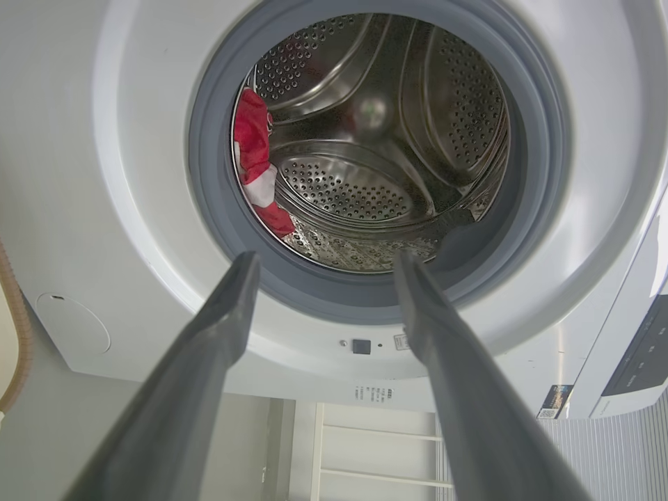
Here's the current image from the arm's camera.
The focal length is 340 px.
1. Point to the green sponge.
I can't find the green sponge in this picture.
